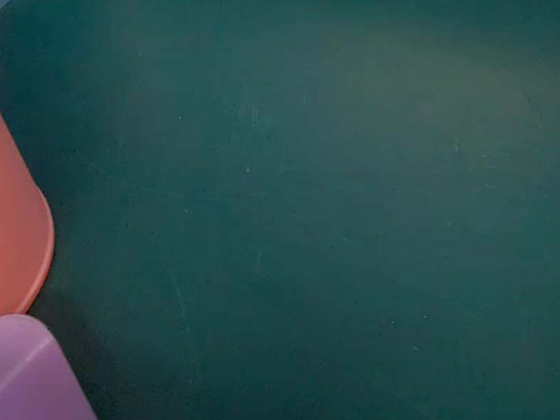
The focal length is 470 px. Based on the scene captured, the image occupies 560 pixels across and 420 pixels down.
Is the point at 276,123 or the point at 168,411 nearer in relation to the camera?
the point at 168,411

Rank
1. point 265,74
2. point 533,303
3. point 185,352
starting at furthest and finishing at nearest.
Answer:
point 265,74
point 533,303
point 185,352

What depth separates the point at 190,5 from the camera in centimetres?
27.1

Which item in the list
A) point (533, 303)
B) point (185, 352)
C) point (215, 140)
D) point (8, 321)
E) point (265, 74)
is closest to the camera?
point (8, 321)

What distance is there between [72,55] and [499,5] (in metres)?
0.252

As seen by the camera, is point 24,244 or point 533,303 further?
point 533,303

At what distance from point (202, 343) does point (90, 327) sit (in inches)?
1.59

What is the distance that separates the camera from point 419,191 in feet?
0.695

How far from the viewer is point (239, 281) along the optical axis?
0.181 m

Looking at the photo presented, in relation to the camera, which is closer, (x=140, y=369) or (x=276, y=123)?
(x=140, y=369)

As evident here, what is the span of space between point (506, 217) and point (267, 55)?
0.453ft

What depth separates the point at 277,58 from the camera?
0.252m

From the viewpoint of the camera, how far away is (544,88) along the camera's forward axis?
0.256 metres

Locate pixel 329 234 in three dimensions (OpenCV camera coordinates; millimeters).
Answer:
(19, 9, 196)

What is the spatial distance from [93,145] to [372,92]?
140mm

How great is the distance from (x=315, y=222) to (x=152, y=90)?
0.105 metres

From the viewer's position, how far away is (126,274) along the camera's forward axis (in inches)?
7.00

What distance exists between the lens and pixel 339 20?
0.898 ft

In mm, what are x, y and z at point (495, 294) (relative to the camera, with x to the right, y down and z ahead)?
(81, 30, 189)

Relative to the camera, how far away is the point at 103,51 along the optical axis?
0.244 metres

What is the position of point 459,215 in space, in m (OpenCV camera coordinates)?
(0.075, 0.002, 0.207)

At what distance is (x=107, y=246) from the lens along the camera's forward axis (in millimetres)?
183

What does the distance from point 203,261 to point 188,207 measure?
0.025 meters
